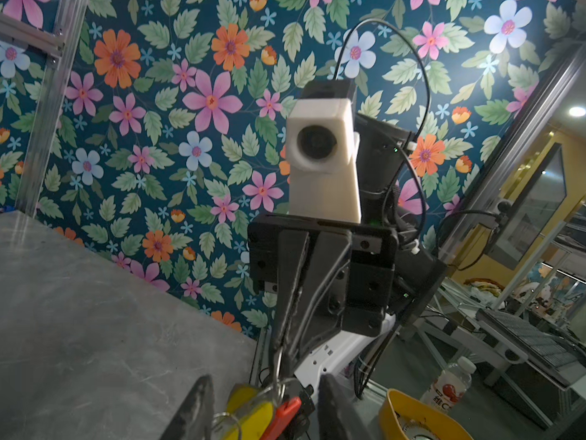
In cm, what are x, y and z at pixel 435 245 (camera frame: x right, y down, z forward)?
(33.1, 5.9, 69.4)

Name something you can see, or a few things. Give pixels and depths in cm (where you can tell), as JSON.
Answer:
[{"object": "yellow tag", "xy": [249, 424]}, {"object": "yellow bowl", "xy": [429, 437], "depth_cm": 70.8}, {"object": "bottle", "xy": [447, 385], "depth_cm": 78.9}, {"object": "red sleeve", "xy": [280, 415], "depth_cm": 12.4}]

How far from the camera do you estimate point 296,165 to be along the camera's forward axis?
0.163 meters

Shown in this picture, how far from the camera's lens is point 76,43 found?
640 millimetres

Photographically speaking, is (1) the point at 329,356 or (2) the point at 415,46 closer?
(1) the point at 329,356

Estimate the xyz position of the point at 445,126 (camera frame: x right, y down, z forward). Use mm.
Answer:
(334, -193, 667)

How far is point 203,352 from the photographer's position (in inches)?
23.49

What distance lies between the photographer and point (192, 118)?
2.215 ft

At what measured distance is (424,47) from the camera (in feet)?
2.075

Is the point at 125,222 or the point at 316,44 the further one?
the point at 125,222

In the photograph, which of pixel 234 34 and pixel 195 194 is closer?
pixel 234 34

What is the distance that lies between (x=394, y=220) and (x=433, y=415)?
674mm

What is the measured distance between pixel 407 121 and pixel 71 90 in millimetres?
815

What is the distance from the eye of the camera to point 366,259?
0.197 metres

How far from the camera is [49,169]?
2.307ft

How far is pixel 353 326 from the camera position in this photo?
7.72 inches

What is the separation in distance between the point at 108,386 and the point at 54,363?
3.57 inches

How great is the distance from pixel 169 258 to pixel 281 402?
716 mm
